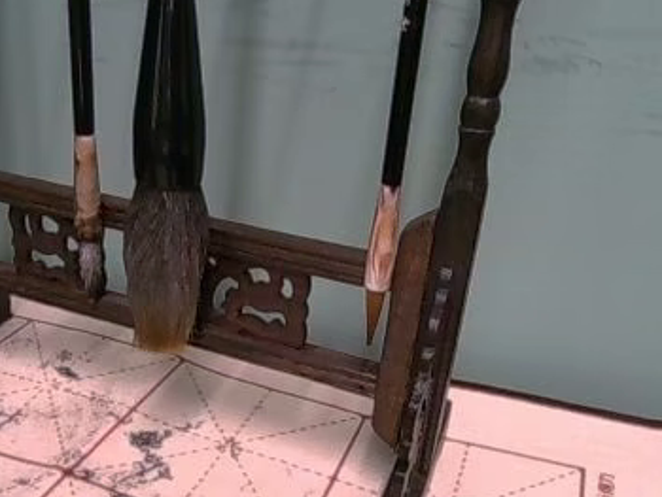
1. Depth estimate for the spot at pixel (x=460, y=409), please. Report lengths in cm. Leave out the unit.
35.9
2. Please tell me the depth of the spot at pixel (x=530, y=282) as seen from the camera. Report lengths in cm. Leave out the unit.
36.1
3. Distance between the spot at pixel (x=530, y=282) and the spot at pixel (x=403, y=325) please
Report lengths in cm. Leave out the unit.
12.2
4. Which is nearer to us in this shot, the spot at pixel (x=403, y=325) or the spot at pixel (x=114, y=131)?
spot at pixel (x=403, y=325)
